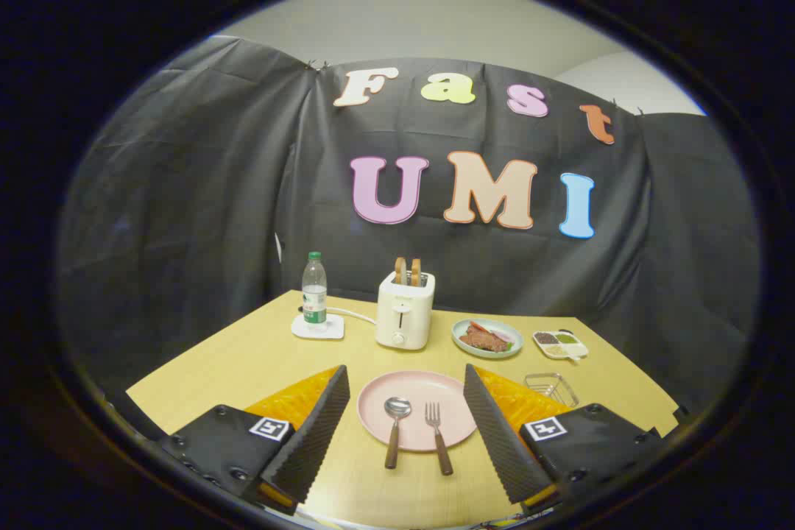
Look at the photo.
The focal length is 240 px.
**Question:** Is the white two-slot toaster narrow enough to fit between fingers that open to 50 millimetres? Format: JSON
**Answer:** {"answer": false}

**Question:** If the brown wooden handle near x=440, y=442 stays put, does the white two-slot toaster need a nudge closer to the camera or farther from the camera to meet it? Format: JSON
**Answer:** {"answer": "closer"}

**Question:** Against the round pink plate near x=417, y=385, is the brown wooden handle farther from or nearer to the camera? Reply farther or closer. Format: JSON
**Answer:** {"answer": "closer"}

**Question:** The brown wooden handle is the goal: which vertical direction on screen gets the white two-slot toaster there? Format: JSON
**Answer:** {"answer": "down"}

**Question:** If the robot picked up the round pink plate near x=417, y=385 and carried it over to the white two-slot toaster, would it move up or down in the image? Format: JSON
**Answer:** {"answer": "up"}

